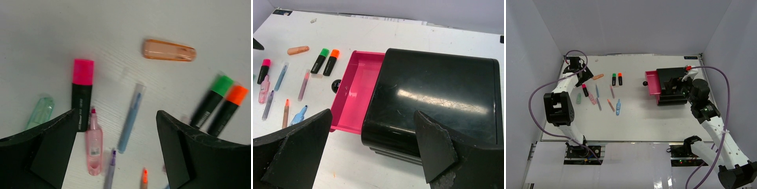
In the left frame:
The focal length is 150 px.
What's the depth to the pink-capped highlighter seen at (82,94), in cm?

Roughly 20.8 cm.

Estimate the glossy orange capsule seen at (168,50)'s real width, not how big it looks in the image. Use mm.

Roughly 26 mm.

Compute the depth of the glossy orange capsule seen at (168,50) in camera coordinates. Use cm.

Roughly 22.5 cm.

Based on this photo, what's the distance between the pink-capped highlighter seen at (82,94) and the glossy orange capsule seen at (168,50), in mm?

Roughly 139 mm.

